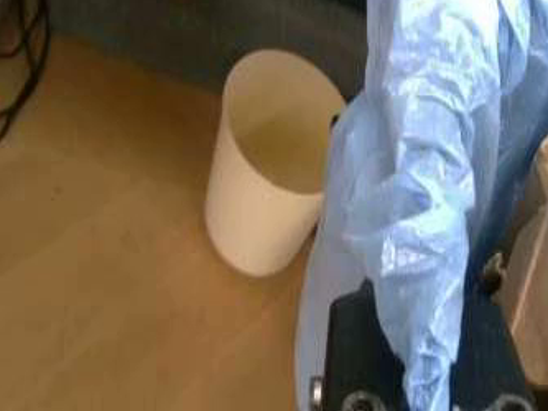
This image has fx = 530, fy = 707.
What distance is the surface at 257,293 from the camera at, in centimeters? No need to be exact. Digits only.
100
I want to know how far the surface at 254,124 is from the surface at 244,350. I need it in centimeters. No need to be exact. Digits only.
31
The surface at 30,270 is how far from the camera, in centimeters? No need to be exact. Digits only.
90
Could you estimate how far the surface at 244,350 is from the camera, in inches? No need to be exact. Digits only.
37
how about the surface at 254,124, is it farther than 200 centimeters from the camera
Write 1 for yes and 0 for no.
0
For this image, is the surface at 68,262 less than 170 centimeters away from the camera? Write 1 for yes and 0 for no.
1
